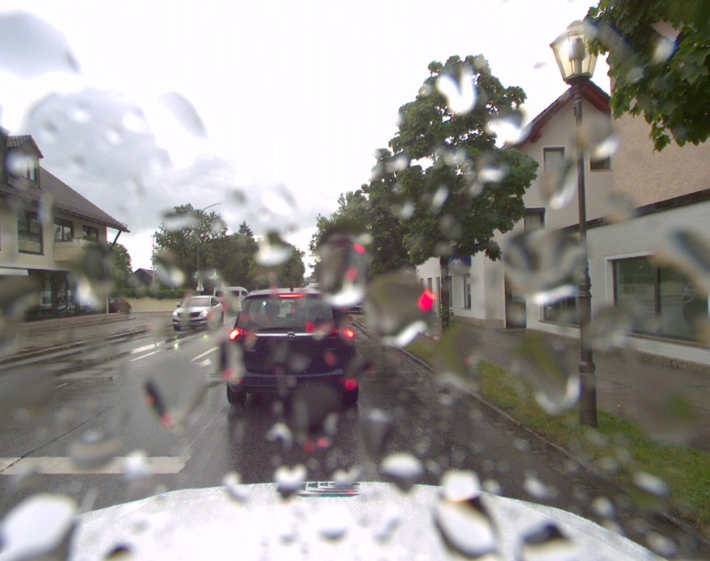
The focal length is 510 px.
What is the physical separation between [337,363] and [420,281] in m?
30.1

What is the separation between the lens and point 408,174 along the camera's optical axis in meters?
11.0

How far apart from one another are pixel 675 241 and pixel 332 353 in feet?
22.1

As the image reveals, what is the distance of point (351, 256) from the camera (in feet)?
161

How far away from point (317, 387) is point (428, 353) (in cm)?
586

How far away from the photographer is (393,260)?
23.7m

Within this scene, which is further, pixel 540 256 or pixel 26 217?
pixel 26 217

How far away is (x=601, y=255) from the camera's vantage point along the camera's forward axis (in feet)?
38.9

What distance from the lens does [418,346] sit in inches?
531

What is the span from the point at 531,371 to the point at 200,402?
6.24 m

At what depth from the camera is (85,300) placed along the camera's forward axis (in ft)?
97.1

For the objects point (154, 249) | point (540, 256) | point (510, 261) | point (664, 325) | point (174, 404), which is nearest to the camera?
point (174, 404)

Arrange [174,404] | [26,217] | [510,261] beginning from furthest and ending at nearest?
[26,217], [510,261], [174,404]

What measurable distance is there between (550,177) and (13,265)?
24.1m

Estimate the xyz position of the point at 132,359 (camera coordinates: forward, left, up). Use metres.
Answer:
(11.94, 5.50, -1.92)

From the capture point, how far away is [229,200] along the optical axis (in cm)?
4785

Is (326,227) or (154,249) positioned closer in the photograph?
(154,249)

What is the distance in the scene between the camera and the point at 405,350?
509 inches

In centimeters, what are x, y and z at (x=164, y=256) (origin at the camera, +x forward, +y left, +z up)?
(4964, 1938, 242)

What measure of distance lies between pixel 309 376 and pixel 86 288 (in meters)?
31.5

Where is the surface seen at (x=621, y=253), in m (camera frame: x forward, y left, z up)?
(11.10, -5.49, 0.54)

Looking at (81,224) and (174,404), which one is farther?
(81,224)

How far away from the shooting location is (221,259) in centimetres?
5185
